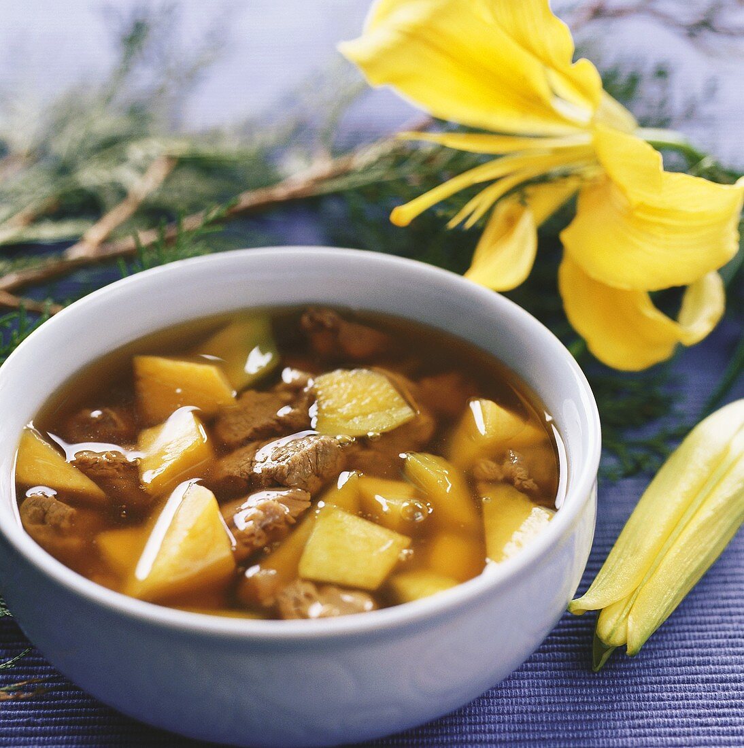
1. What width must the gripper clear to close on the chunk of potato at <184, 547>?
24 mm
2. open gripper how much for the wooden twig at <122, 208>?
5 mm
